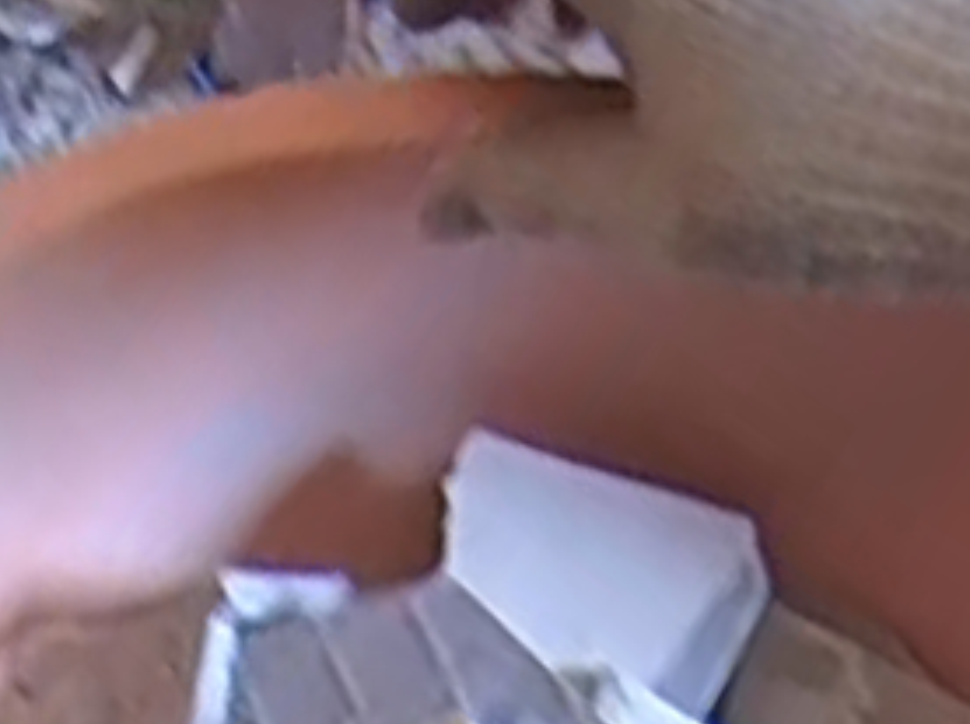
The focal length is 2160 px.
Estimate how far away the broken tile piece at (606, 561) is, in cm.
56.1
